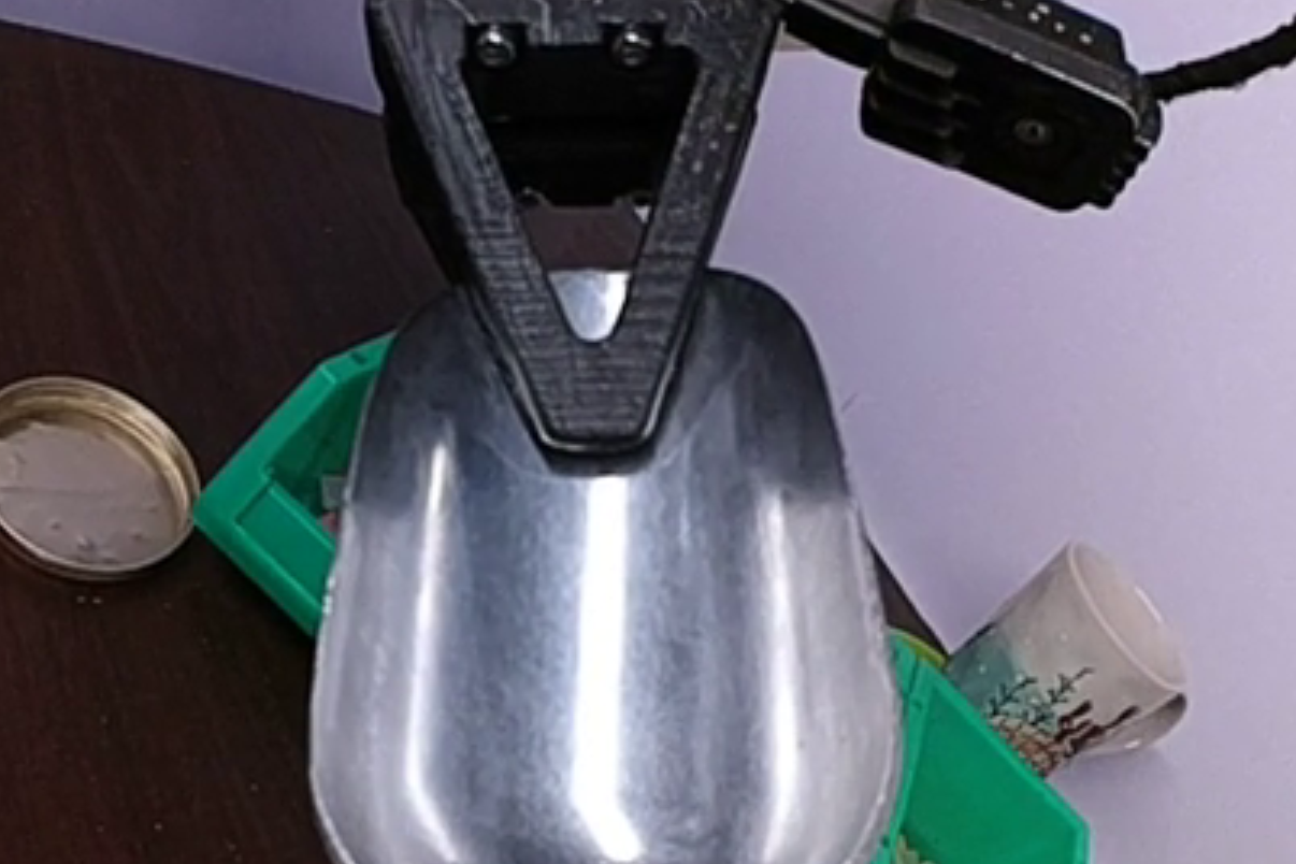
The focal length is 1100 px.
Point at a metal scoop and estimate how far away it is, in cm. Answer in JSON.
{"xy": [607, 707], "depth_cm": 13.3}
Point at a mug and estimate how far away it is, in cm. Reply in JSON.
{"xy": [1075, 668], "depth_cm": 44.9}
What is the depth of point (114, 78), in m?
0.543
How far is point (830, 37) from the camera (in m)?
0.189
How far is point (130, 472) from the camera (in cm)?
36.9
